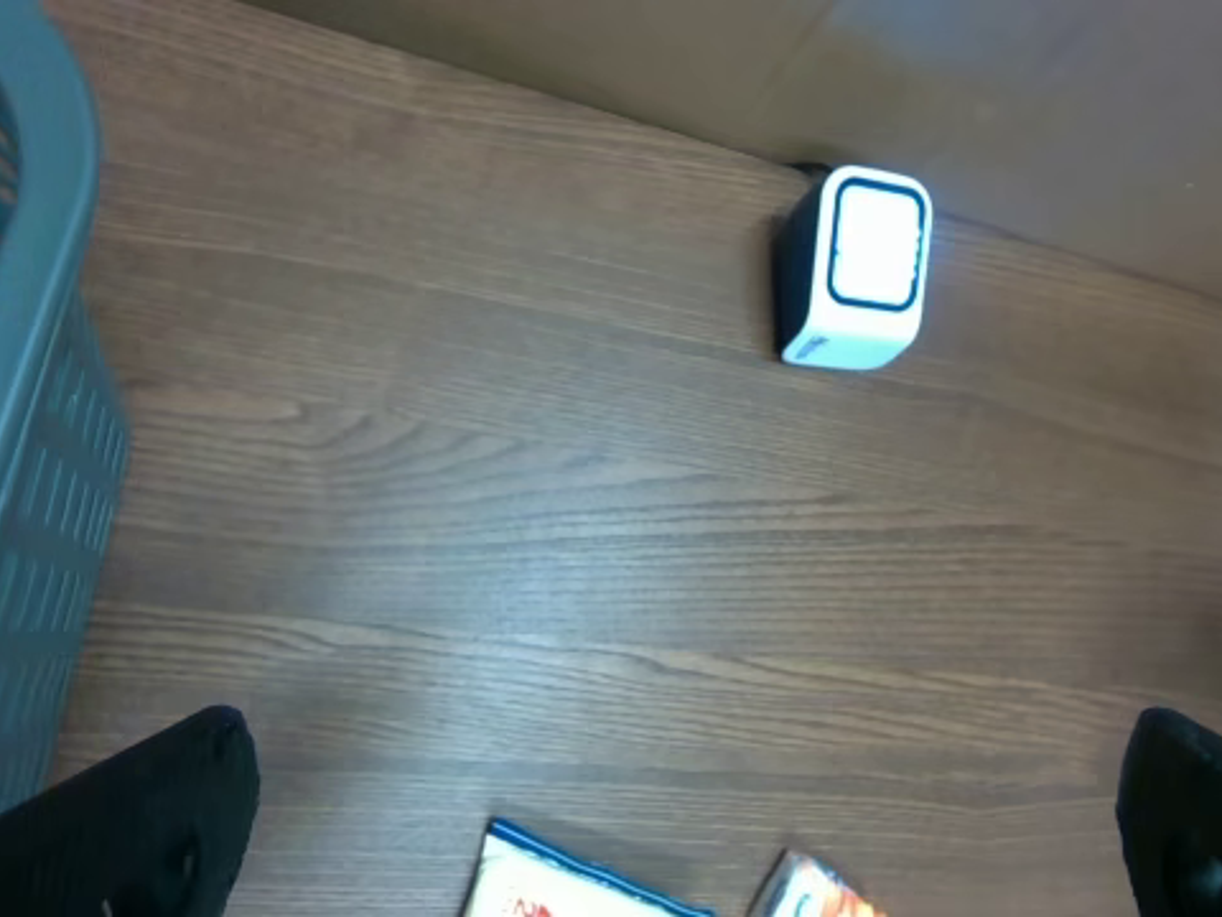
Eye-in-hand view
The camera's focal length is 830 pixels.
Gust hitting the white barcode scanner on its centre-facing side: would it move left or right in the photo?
right

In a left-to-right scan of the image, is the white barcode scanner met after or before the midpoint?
after

